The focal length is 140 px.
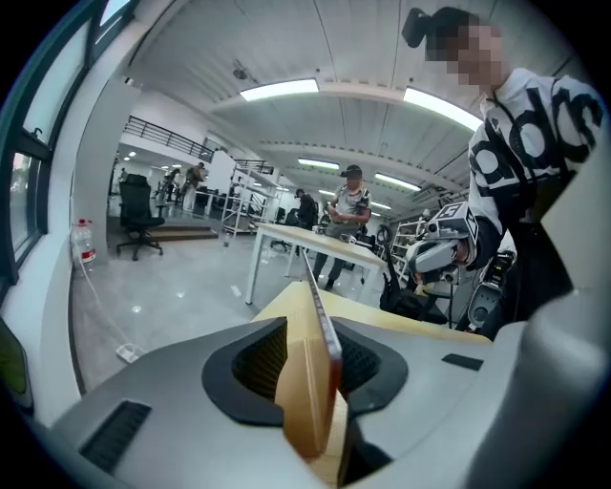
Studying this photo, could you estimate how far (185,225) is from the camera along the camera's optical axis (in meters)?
2.347

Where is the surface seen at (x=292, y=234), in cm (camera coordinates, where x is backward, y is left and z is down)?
(-103.2, 8.2, -9.9)

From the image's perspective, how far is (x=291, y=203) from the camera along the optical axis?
5.153 metres

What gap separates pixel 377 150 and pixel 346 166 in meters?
1.191

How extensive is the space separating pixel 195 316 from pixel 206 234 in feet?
7.621

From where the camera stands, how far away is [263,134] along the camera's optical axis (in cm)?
305.7

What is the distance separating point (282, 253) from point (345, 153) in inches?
114.59

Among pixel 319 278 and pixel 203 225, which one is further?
pixel 203 225

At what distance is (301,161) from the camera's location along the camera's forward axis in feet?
12.240

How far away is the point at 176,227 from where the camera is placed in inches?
84.69

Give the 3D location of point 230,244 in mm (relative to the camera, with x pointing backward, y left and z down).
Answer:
(-2847, 1542, -89)

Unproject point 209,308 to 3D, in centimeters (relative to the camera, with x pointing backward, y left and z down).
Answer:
(-102.6, 78.3, 49.7)

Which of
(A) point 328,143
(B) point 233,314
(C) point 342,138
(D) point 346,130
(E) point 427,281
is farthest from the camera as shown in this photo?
(A) point 328,143

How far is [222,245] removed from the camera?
2.595 m

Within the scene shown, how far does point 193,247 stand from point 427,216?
527.0cm

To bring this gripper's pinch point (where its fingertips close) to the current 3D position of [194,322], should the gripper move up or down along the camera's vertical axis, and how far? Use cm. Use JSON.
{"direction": "down", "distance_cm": 48.1}

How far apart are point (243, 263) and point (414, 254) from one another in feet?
7.317

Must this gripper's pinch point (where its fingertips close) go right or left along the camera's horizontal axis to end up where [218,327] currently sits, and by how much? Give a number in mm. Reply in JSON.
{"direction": "left", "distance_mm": 630}

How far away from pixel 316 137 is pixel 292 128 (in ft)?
1.874

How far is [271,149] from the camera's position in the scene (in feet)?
11.913

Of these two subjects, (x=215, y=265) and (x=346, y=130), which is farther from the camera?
(x=346, y=130)

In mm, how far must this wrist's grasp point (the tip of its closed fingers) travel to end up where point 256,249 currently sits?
1110

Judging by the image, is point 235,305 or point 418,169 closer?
point 235,305

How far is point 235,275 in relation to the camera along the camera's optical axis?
168.3 cm

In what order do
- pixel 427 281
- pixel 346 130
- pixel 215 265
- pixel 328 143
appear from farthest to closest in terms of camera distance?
pixel 328 143 > pixel 346 130 > pixel 215 265 > pixel 427 281

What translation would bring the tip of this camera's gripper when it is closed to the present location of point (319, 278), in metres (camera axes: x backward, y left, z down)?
(-2.224, -0.245, 0.444)

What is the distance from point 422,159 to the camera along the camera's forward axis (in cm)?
224.3
